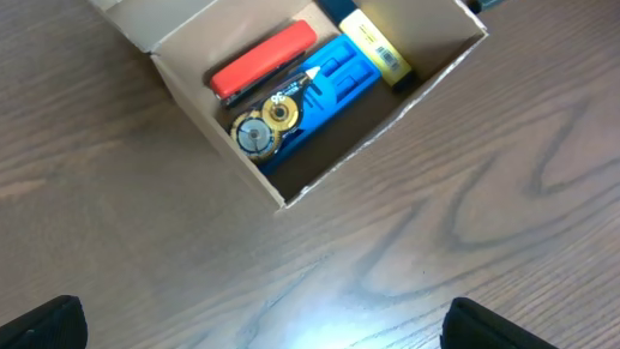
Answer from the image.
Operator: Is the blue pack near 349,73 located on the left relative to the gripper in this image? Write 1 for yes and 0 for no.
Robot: 0
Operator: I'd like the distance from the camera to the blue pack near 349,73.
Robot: 0.340 m
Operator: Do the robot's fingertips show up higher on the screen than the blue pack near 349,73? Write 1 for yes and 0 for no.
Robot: 0
